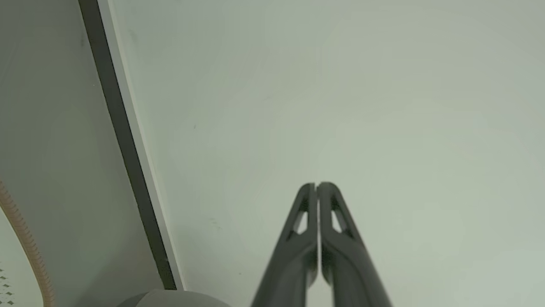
the point at 121,23 to the point at 18,178 depth separation ... 0.137 m
the point at 122,193 to the point at 487,127 depth separation ... 0.174 m
distance camera to the point at 311,98 ... 0.700 m
depth reading for the point at 188,222 ... 0.910 m
3D distance between the point at 122,193 and the point at 311,98 ... 0.540 m
the point at 510,80 camera range ... 0.611 m
